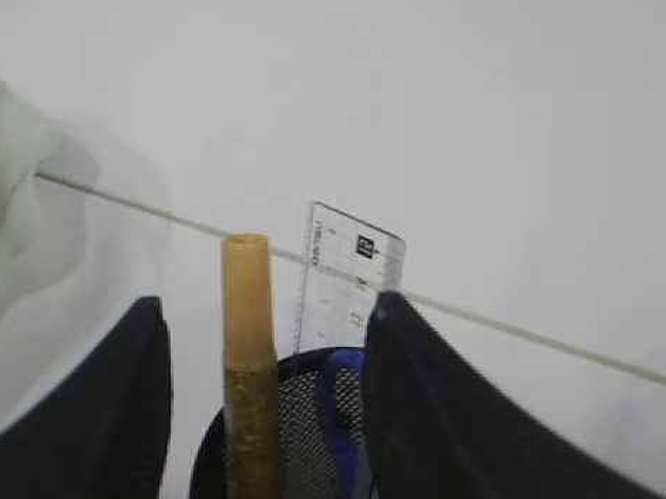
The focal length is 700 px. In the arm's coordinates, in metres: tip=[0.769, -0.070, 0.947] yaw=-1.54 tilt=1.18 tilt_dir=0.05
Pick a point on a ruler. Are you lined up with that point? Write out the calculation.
Ruler: pixel (343, 275)
Where the gripper would land if it went straight down: (272, 476)
Gap right in the image ≈ 0.021 m
Gap up in the image ≈ 0.043 m
Image right, in the arm's axes = (cos(yaw), sin(yaw)) = (cos(-1.54), sin(-1.54)) = (0.031, -1.000)
Image up, in the arm's axes = (-sin(yaw), cos(yaw)) = (1.000, 0.031)
Move = gap right × image right + gap up × image up = 0.021 × (0.031, -1.000) + 0.043 × (1.000, 0.031) = (0.044, -0.020) m
Target = tip + move = (0.769, -0.070) + (0.044, -0.020) = (0.813, -0.090) m
Distance to move = √(0.044² + (-0.020)²) = 0.048 m
Lined up (within 0.02 m)? 0.048 ≥ 0.02, so no
